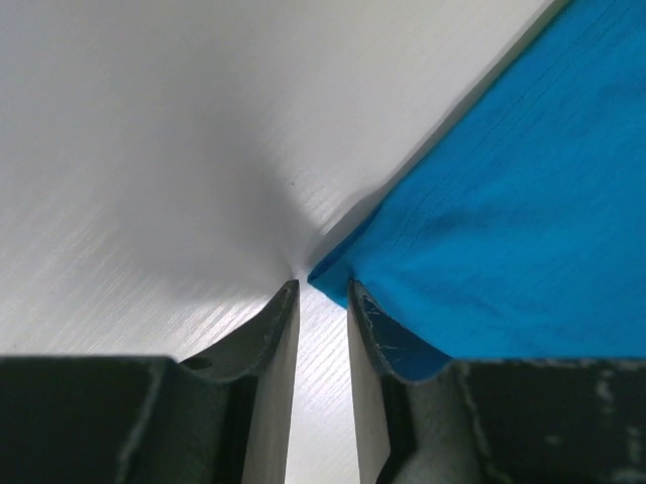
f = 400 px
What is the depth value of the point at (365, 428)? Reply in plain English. Depth: 9 cm.
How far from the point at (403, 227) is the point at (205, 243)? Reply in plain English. 8 cm
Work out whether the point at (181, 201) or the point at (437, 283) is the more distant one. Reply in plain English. That would be the point at (437, 283).
